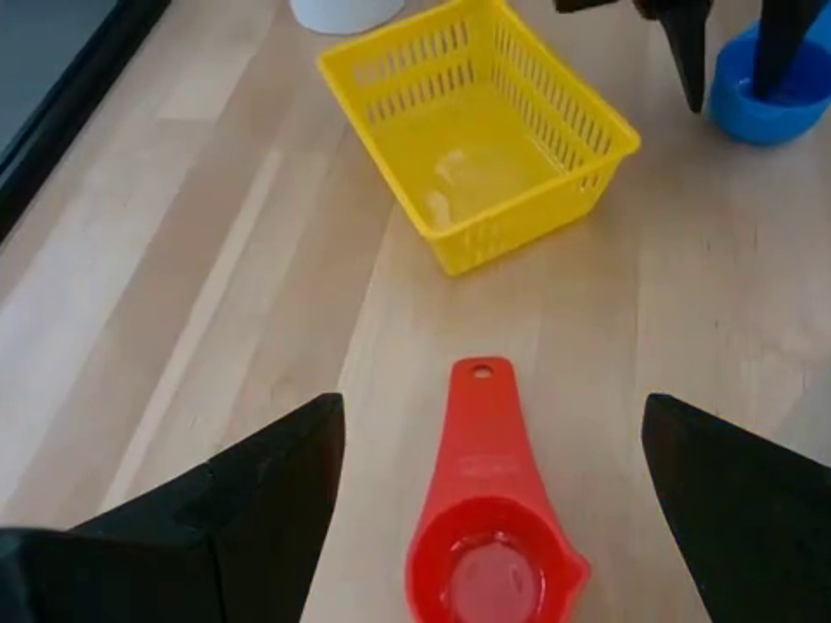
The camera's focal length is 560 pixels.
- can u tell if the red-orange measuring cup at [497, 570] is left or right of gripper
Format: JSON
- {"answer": "right"}
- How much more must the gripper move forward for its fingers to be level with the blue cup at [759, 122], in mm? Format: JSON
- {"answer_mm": 224}
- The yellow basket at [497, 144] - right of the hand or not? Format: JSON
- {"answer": true}
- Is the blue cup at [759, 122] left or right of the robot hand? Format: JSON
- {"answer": "right"}
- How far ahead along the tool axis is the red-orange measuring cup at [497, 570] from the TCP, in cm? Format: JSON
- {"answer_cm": 7.7}
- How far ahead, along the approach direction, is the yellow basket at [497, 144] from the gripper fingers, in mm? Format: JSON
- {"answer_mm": 262}
